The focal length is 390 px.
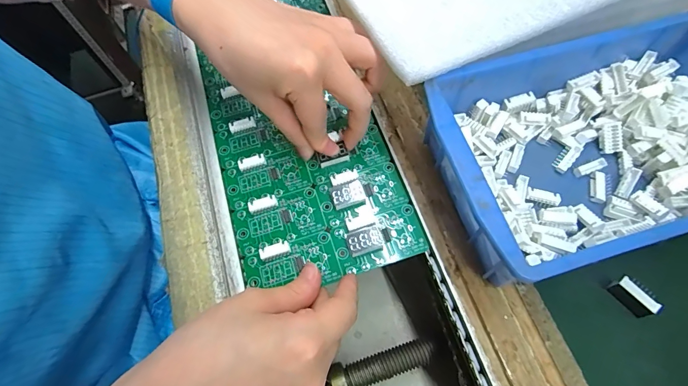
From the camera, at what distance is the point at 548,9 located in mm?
240

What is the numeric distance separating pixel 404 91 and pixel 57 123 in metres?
0.251

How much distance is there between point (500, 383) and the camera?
0.742 feet

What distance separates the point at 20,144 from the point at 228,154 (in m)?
0.128

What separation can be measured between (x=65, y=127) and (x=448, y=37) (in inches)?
10.46

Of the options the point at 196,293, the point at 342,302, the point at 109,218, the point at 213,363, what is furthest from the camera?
the point at 109,218

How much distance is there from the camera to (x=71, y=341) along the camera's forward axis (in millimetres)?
271

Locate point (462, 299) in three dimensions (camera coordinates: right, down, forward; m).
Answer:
(0.076, 0.068, 0.247)

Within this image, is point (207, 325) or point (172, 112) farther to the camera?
point (172, 112)

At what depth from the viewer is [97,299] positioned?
0.293 m

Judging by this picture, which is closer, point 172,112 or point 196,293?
point 196,293

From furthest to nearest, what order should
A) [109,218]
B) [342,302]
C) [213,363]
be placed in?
1. [109,218]
2. [342,302]
3. [213,363]

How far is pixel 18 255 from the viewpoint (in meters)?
0.227

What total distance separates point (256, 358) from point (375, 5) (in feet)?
0.715

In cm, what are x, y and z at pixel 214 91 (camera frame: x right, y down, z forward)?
(-11.3, -8.9, 34.0)

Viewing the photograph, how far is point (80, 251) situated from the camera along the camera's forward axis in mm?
279

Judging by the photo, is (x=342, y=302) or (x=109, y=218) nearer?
(x=342, y=302)

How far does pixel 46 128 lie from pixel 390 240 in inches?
9.52

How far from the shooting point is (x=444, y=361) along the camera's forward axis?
32.9 cm

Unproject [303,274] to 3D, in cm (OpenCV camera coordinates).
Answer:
(-2.7, 5.3, 25.5)

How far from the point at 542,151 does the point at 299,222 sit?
18.2cm

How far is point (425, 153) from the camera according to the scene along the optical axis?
28.6 cm

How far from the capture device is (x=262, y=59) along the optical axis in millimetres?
235
